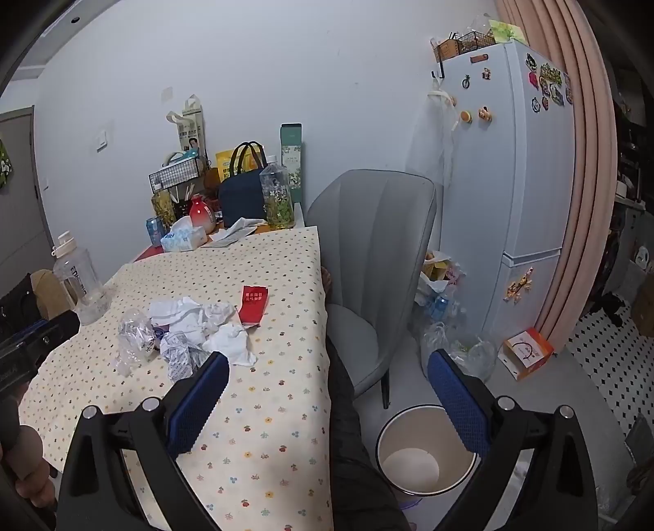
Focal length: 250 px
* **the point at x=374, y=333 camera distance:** 76 cm.
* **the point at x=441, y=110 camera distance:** 91 cm.
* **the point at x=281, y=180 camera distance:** 69 cm.
